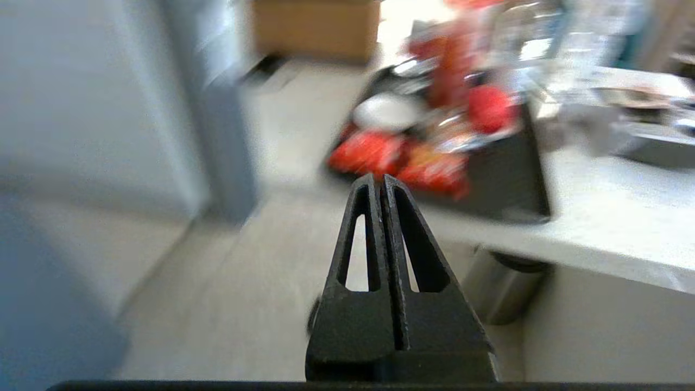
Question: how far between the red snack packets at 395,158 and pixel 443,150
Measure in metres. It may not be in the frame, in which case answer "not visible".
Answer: My estimate is 0.074 metres.

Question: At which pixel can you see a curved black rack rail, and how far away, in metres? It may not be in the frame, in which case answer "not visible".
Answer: not visible

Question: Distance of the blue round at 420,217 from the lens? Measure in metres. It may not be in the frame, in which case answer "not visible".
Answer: not visible

